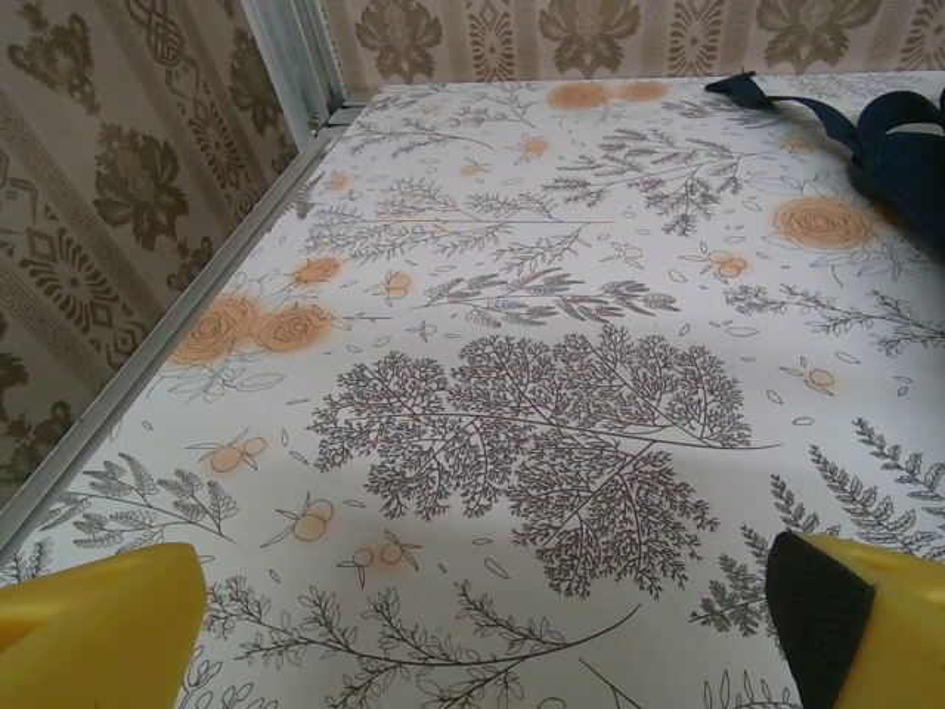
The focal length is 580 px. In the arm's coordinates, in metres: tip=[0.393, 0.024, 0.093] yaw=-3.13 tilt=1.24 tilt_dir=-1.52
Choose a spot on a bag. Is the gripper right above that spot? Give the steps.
Bag: at (897, 169)
Spot straight below the gripper: (522, 697)
Offset right in the picture ≈ 0.171 m
Offset up in the picture ≈ 0.184 m
Picture right, in the arm's axes = (cos(yaw), sin(yaw)) = (cos(-3.13), sin(-3.13)) = (-1.000, -0.012)
Picture up, in the arm's axes = (-sin(yaw), cos(yaw)) = (0.012, -1.000)
Move = offset right × picture right + offset up × picture up = 0.171 × (-1.000, -0.012) + 0.184 × (0.012, -1.000) = (-0.169, -0.186) m
New position = tip + move = (0.393, 0.024) + (-0.169, -0.186) = (0.224, -0.162) m
Length of the move = √((-0.169)² + (-0.186)²) = 0.251 m
Lined up (within 0.02 m)? 0.251 ≥ 0.02, so no
